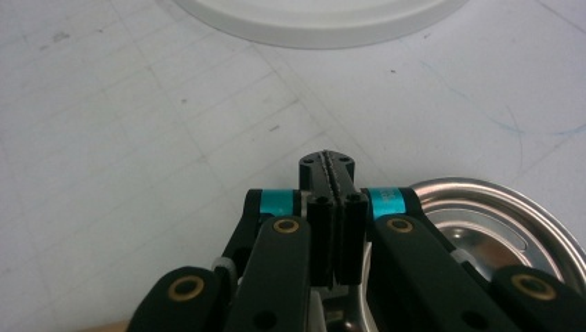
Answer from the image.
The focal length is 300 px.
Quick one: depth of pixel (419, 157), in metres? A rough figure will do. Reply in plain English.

The distance from the camera to pixel (419, 157) is 0.12 m.

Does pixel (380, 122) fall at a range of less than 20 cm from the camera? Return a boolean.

true

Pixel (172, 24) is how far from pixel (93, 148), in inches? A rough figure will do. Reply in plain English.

The actual distance between pixel (93, 148) and pixel (172, 24) is close to 3 in.

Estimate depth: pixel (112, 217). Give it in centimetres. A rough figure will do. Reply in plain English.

Looking through the camera, pixel (112, 217) is about 11 cm away.

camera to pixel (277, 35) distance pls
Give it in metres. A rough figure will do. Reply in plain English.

From where the picture was taken, pixel (277, 35) is about 0.14 m away.

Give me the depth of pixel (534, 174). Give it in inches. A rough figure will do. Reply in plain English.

Pixel (534, 174) lies at roughly 4 in from the camera.

